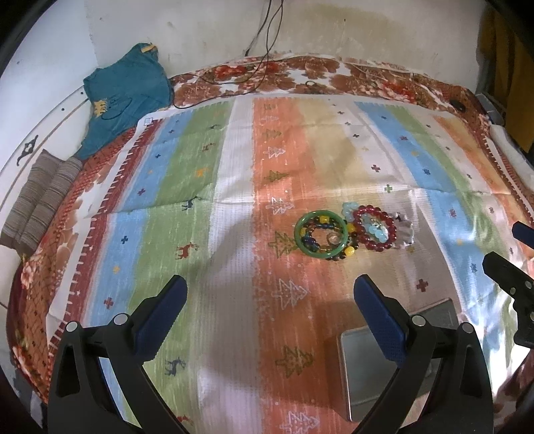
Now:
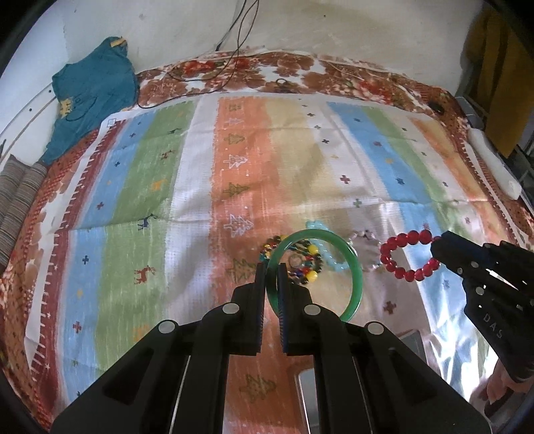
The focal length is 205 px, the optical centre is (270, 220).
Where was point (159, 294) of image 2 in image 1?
[201, 268]
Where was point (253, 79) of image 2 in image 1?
[284, 82]
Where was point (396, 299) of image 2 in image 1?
[428, 277]
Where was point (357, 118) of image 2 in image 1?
[384, 116]
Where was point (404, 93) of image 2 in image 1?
[426, 93]
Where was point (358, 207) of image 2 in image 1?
[389, 192]
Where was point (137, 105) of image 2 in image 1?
[173, 106]
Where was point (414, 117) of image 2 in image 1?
[437, 115]
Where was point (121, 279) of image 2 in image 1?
[162, 255]
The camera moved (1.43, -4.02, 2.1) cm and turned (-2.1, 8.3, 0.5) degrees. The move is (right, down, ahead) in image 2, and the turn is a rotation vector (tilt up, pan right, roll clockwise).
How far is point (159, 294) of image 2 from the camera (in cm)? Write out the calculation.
Match in image 1: (201, 268)
Lens distortion: too large to triangulate
Depth by eye ≈ 22.2 cm
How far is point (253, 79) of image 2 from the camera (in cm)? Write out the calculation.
Match in image 1: (284, 82)
Lens distortion: too large to triangulate
Depth by eye ≈ 57.0 cm
